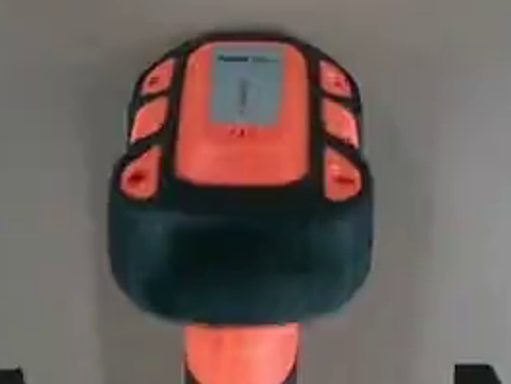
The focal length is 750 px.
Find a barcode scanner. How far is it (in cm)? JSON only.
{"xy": [240, 186], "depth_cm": 18.2}
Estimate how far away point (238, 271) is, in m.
0.18
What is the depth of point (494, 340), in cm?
26.9
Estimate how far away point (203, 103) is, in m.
0.21
